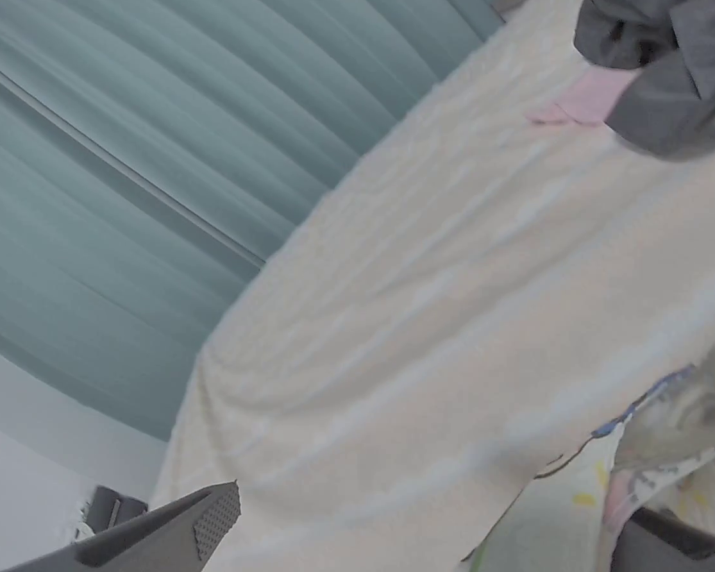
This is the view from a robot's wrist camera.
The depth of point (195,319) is 150.7 centimeters.
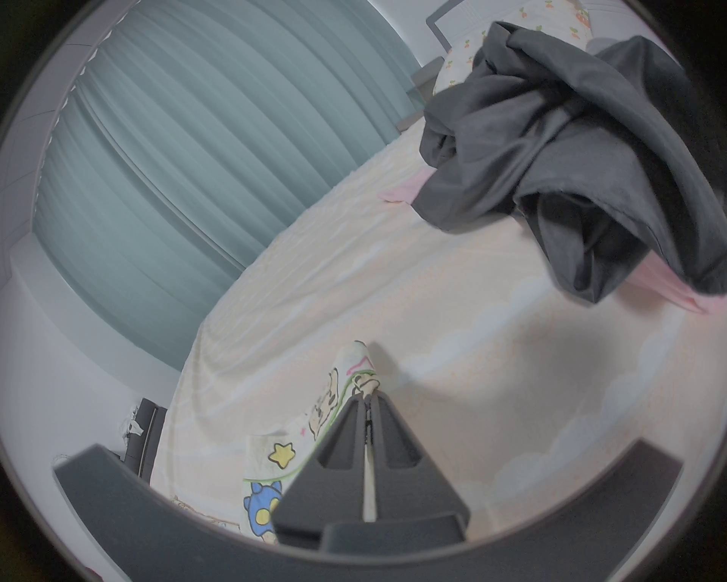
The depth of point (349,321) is 17.9 centimeters.
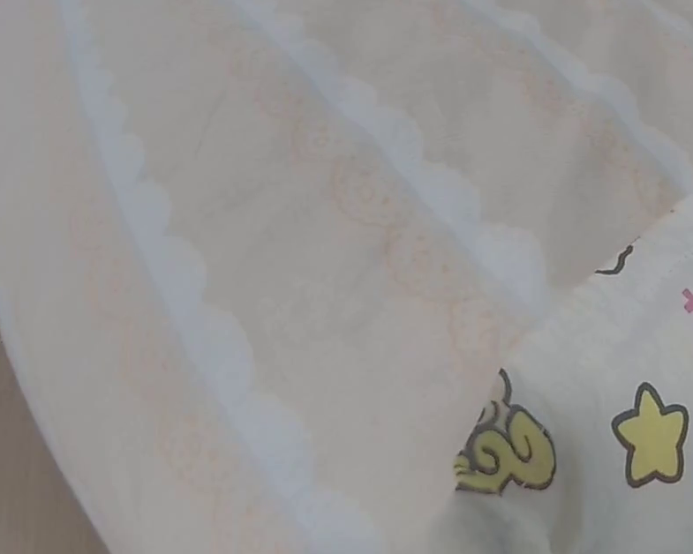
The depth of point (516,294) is 11.7 centimeters.
